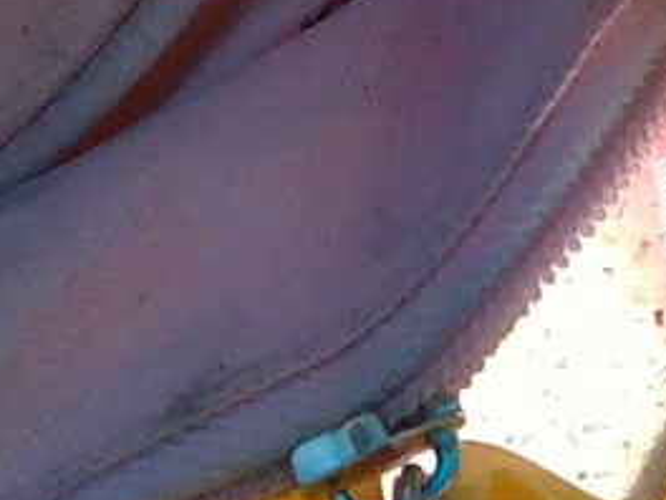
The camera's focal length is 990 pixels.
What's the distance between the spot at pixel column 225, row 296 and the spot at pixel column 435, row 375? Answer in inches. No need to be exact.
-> 1 inch
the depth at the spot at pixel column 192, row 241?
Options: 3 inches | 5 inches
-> 5 inches
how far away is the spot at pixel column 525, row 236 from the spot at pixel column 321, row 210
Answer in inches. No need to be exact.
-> 1 inch
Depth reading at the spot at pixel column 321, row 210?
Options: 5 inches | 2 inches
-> 5 inches
